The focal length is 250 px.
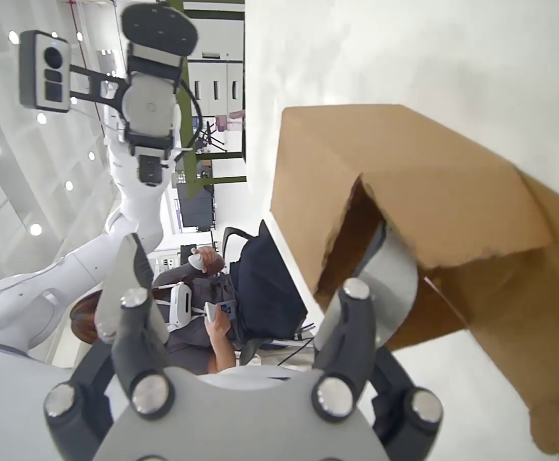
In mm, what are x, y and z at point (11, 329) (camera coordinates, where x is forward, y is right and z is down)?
(362, -477, 179)

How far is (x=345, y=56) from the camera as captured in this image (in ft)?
0.651

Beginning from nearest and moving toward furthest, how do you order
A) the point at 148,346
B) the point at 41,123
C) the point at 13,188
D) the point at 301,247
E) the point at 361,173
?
the point at 148,346, the point at 361,173, the point at 301,247, the point at 13,188, the point at 41,123

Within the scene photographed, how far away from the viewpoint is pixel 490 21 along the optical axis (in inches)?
3.91

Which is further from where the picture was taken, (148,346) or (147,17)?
(147,17)

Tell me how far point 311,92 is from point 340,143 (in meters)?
0.193

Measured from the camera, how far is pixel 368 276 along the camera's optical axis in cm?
8.3

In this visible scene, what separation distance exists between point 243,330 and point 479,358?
0.852 meters

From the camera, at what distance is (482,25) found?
10.3 centimetres

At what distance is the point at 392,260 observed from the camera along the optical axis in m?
0.080

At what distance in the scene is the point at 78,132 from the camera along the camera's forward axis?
16.436 ft

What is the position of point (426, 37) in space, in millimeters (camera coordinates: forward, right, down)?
(130, 80, -105)

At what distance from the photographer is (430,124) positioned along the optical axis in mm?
133

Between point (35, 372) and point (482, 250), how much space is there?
513mm

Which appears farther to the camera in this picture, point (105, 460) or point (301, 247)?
point (301, 247)

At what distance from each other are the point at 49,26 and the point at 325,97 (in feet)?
24.258

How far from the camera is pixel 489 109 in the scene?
10.9 centimetres

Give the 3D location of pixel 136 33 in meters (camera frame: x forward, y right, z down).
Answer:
(0.163, -0.108, -0.150)

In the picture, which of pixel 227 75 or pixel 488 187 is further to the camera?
pixel 227 75

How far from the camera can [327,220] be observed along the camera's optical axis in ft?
0.358

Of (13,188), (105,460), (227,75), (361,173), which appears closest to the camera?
(105,460)

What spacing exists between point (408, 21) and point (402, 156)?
10.2 cm

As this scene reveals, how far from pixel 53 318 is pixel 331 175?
0.611 metres
